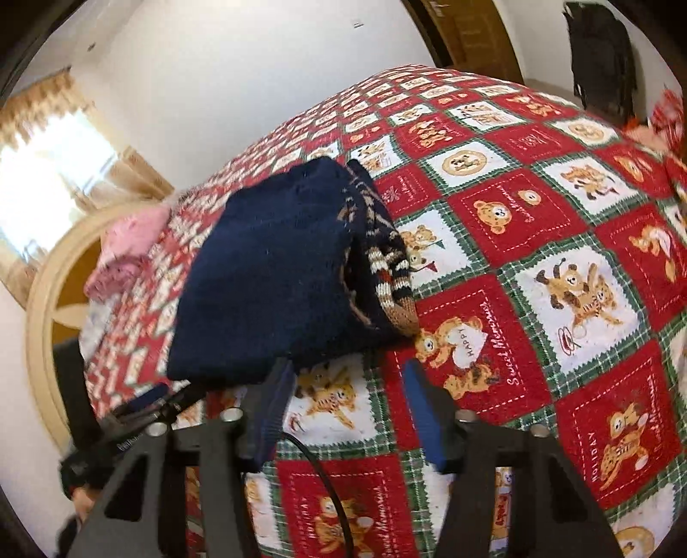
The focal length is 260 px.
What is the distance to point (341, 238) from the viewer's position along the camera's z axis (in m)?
0.182

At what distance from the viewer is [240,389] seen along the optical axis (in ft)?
0.711

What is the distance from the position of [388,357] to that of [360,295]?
45mm

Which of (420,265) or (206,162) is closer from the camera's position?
(420,265)

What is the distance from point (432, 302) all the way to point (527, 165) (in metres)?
0.176

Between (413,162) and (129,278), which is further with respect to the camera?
(129,278)

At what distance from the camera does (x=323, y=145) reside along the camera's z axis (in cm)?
49.0

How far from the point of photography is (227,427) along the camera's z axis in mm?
67

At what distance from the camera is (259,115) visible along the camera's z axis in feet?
5.536

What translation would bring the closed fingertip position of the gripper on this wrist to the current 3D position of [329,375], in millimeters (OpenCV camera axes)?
(-13, 20, 53)

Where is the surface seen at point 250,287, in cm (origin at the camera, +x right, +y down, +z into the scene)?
(-7.5, -0.7, 20.1)

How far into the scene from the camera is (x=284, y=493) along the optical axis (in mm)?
146

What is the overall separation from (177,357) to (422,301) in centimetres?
21.6

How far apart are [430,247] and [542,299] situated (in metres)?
0.097

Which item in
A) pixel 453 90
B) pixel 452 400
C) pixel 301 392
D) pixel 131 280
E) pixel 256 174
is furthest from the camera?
pixel 131 280

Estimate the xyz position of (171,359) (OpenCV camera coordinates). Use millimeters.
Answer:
(-165, 60, 205)

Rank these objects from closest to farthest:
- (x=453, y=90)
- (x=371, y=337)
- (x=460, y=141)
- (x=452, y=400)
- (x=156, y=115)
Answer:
(x=452, y=400), (x=371, y=337), (x=460, y=141), (x=453, y=90), (x=156, y=115)

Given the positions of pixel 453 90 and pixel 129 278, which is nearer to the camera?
pixel 453 90

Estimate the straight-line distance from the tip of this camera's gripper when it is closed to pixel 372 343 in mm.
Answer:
37

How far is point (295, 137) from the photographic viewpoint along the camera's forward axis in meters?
0.715

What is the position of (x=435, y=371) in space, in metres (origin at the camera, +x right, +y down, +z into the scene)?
(0.054, 0.045, 0.148)

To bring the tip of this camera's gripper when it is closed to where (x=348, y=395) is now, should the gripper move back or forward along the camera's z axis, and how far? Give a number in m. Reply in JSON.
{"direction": "forward", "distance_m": 0.038}

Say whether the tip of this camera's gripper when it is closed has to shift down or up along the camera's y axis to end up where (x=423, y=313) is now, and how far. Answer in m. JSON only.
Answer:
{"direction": "up", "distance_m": 0.024}

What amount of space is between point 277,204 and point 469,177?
20.4 cm

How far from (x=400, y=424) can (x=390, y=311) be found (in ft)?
0.229

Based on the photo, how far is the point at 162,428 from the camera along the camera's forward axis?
0.060m

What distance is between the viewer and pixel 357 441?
0.485 ft
